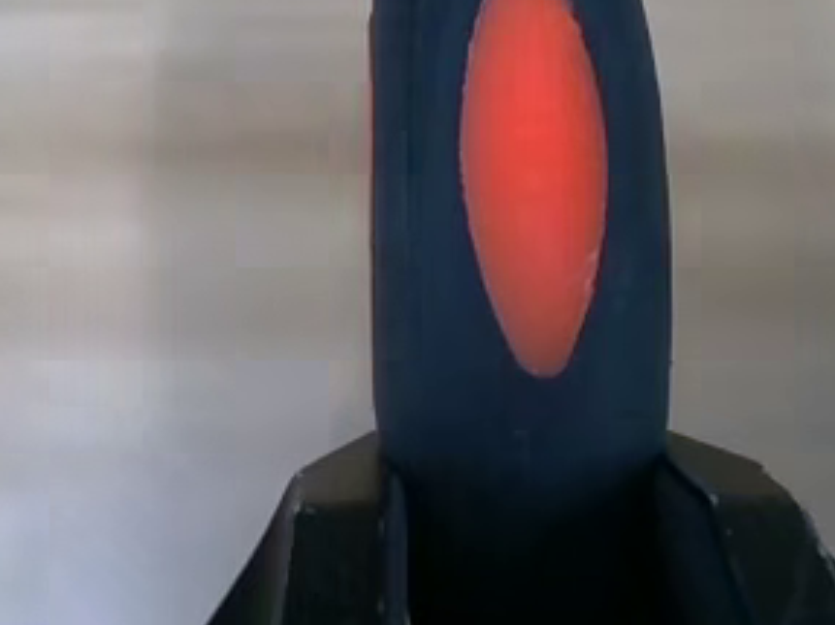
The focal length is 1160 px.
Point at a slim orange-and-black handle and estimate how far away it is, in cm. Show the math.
Location: (516, 103)
Edges: (381, 443), (664, 437)
Size in pixels = sqrt((664 - 381)^2 + (443 - 437)^2) = 283 px
Real size: about 2.1 cm
Distance from the camera = focal length * real size / size in pixels = 1160 * 2.1 / 283 = 8.6 cm
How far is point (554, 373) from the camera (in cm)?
8.5
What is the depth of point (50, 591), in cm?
11.7
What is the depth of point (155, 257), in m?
0.126
